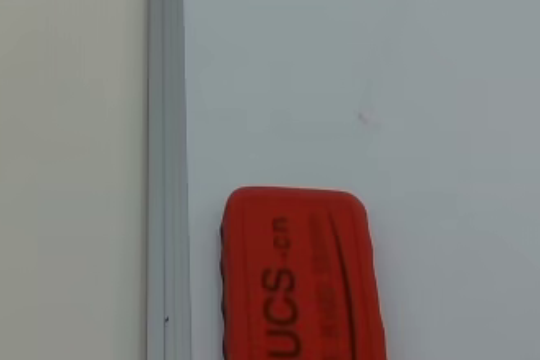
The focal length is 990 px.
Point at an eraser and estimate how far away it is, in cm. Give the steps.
Position in the image: (306, 331)
Endpoints: (225, 333), (382, 324)
Size in pixels = √((382 - 225)² + (333 - 324)²) = 157 px
Real size ≈ 5.9 cm
Depth = focal length × real size / size in pixels = 990 × 5.9 / 157 = 37.2 cm
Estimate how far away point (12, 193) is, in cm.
42.5
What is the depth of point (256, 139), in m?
0.452
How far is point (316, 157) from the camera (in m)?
0.447
